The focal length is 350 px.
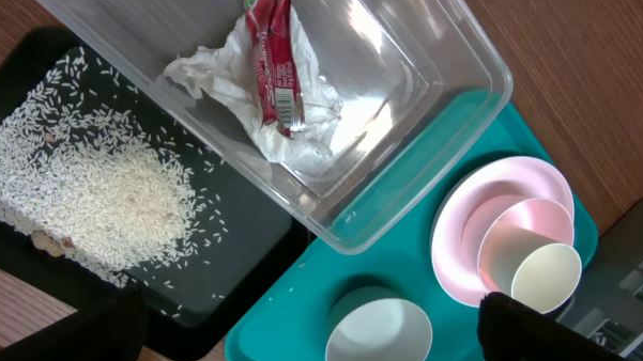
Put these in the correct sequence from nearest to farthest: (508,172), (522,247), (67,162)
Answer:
(67,162)
(522,247)
(508,172)

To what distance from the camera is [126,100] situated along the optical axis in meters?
0.293

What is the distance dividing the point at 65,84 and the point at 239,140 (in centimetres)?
14.8

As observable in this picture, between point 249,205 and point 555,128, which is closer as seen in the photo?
point 249,205

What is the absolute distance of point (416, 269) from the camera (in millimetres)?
408

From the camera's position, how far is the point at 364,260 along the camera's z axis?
1.274 ft

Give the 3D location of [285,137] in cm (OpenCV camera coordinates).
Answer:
(-3.0, -3.6, 28.8)

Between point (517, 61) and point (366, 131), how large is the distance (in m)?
0.181

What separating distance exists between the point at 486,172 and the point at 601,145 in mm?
172

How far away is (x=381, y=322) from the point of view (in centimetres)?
41.0

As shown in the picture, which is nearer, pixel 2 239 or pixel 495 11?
pixel 2 239

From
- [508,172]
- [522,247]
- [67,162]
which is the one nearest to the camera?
[67,162]

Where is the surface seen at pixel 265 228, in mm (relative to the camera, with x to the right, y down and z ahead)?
(-57, 48, 353)

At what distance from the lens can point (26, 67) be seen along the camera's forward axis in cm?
27.1

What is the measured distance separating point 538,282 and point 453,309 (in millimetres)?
131

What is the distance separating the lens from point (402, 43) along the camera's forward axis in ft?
1.081

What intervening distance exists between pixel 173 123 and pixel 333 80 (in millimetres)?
150

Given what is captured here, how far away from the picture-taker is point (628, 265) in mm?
425

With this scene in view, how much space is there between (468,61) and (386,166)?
0.121 metres

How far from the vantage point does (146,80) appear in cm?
21.6

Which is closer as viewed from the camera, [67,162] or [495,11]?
[67,162]

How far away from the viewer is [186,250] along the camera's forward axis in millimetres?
340

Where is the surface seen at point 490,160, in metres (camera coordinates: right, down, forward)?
(0.189, -0.022, 0.390)
